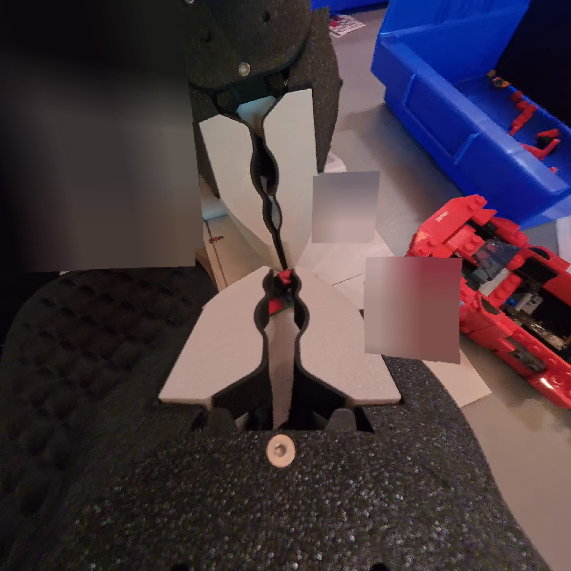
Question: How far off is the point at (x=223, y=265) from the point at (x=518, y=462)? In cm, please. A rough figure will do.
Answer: 20

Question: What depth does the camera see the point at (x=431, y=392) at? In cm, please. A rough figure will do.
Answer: 6

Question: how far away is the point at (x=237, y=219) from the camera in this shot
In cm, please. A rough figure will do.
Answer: 14

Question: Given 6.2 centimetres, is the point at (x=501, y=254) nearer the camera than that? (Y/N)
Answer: N.

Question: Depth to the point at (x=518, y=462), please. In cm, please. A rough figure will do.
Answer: 12

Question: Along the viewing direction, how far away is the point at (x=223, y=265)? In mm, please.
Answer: 176

